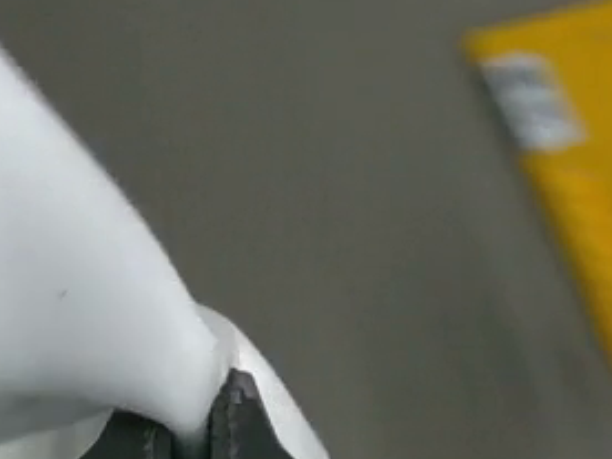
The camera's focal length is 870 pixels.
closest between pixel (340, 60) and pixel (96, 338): pixel (96, 338)
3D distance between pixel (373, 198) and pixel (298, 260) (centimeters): 7.7
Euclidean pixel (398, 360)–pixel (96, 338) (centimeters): 45.6
